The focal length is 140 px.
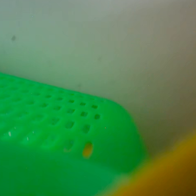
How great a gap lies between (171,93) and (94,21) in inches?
2.82

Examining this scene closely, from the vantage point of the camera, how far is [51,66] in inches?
4.22

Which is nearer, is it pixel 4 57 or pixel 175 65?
pixel 175 65

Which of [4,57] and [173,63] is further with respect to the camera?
[4,57]

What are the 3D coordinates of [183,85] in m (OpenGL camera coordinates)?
(0.061, 0.009, -0.095)

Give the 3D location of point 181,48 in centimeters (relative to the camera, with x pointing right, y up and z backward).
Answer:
(5.4, 3.0, -8.5)

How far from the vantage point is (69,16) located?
0.09 m

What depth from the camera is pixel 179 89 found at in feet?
0.32

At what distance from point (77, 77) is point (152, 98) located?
5.9 centimetres

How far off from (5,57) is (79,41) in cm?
6.2

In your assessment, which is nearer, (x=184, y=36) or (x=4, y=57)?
(x=184, y=36)

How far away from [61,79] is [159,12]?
0.260 ft

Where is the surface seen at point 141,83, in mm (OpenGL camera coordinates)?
(32, 10, -100)

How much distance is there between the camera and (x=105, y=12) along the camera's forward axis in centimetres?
8.5

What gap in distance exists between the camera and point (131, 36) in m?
0.09

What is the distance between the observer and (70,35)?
9.5 cm

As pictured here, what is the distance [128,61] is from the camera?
95mm

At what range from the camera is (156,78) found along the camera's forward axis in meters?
0.10

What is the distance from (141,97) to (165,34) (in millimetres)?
44

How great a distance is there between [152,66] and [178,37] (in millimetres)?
22

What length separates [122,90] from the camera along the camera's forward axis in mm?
105
